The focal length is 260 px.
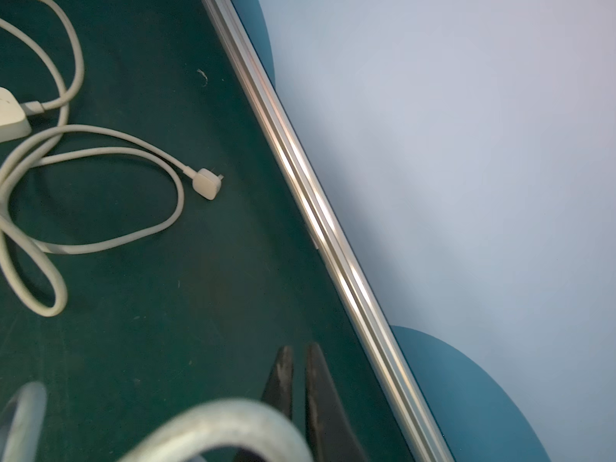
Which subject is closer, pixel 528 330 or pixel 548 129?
pixel 548 129

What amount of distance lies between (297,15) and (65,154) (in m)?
0.347

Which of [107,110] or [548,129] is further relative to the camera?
[107,110]

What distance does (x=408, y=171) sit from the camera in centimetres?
33.1

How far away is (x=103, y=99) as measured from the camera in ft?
1.038

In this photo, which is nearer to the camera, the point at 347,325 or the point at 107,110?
the point at 107,110

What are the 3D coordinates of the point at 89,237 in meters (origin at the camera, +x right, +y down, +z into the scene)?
(-0.239, 0.006, 0.270)

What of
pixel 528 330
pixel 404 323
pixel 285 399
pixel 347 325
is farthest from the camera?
pixel 347 325

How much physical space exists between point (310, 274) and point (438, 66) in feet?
1.023

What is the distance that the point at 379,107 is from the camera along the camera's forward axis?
329 millimetres

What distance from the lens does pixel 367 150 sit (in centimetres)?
36.0

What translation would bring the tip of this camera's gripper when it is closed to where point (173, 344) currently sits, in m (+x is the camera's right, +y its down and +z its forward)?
(-0.148, 0.074, 0.194)

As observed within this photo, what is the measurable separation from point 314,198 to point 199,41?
352mm

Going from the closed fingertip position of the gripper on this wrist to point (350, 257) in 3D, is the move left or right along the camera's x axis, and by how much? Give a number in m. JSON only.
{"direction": "right", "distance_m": 0.065}

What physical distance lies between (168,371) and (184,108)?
1.115ft

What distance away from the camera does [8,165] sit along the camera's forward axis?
237 millimetres

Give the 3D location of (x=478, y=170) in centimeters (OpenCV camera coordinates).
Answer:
(17.9, -6.0, 28.1)

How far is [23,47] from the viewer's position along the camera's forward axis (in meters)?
0.279

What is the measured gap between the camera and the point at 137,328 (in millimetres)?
275

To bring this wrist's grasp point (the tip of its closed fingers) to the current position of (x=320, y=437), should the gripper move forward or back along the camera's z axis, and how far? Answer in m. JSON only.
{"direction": "back", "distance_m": 0.038}

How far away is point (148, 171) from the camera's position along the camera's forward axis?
325 millimetres

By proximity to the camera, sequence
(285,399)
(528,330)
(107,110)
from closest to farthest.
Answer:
1. (285,399)
2. (528,330)
3. (107,110)

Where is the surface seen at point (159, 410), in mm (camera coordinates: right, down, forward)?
(-154, 173, 268)

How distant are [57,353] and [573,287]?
48.2 cm

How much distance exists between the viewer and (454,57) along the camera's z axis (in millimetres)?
263

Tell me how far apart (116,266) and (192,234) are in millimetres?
90

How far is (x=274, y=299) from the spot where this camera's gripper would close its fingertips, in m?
0.294
